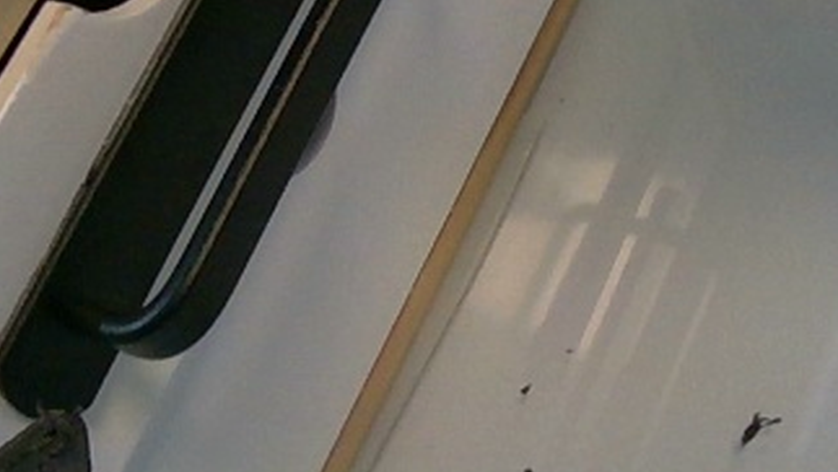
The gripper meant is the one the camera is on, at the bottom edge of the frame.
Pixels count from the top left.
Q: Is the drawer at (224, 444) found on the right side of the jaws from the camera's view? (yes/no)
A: no
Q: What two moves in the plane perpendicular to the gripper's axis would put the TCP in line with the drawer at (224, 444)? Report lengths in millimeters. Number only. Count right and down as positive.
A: -63, 132
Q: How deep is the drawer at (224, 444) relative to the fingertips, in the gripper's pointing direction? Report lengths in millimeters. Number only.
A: 152
